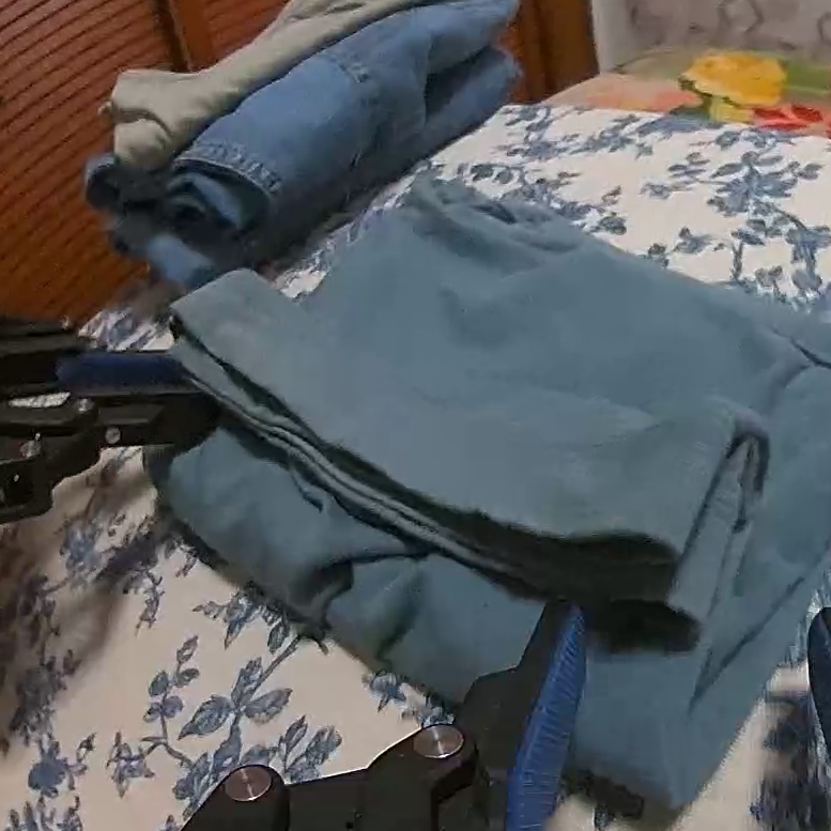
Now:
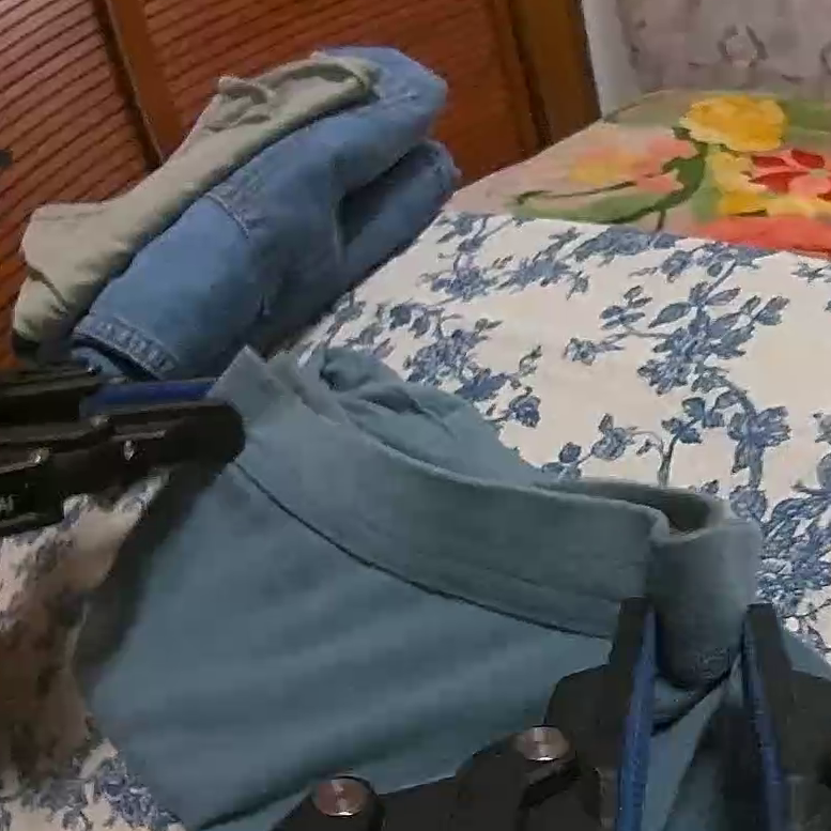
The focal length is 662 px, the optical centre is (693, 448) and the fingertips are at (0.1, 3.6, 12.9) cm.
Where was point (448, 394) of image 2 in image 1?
[542, 211]
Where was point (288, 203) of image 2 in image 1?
[393, 66]
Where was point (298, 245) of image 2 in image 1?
[399, 103]
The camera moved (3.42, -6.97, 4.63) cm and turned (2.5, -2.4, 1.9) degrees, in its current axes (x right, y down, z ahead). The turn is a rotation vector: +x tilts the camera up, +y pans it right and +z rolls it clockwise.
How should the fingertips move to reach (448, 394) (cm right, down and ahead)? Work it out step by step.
In image 1: (542, 211)
Lens distortion: too large to triangulate
Depth ≈ 23.0 cm
Right of the camera ≈ -9.0 cm
Down from the camera ≈ -2.0 cm
From the fingertips = (right, down, depth) - fingertips = (-9.0, -2.0, 23.0) - (0.1, 3.6, 12.9) = (-9.1, -5.6, 10.1) cm
If I closed now, would that point be between the fingertips? no
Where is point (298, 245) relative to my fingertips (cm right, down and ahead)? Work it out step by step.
In image 1: (399, 103)
Lens distortion: noticeable, but triangulation still works here
Corrected for the turn = (399, 103) rotated by (-2.5, 2.4, -1.9) degrees = (427, 154)
Disparity in x = 427 - 298 = 129 px
Pixels from centre = 427 - 693 = -266 px
Depth = (focal length * move right - pixels from centre * move ahead) / disparity = (662 * 3.42 - (-266) * 4.63) / 129 = (2264.04 - (-1231.58)) / 129 = 3495.62 / 129 = 27.1 cm
Right of the camera ≈ -19.3 cm
Down from the camera ≈ -10.0 cm
From the fingertips = (right, down, depth) - fingertips = (-19.3, -10.0, 27.1) - (0.1, 3.6, 12.9) = (-19.4, -13.6, 14.2) cm
If I closed now, would that point be between the fingertips? no
